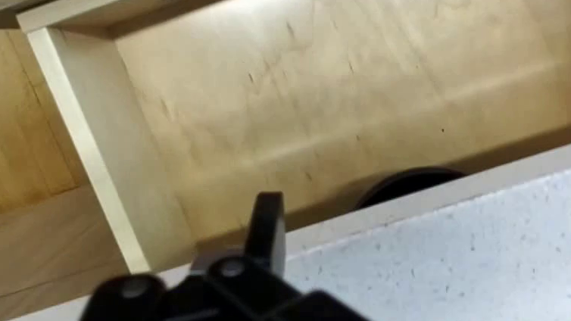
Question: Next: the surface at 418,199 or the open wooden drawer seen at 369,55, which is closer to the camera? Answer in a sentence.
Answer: Of the surface at 418,199 and the open wooden drawer seen at 369,55, the shallower in depth is the surface at 418,199.

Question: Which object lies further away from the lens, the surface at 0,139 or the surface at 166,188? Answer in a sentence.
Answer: Measured from the camera, the farther of the surface at 0,139 and the surface at 166,188 is the surface at 0,139.

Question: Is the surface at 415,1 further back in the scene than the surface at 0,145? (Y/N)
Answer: N.

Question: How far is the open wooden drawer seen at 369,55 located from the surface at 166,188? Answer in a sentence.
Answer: The 3D distance between the open wooden drawer seen at 369,55 and the surface at 166,188 comes to 18.2 centimetres.

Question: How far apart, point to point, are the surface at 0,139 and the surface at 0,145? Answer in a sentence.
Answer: Between the surface at 0,139 and the surface at 0,145, the distance is 1.3 centimetres.

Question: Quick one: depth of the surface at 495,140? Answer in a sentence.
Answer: The camera is separated from the surface at 495,140 by 40.6 centimetres.

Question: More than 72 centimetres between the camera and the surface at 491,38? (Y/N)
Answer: N.

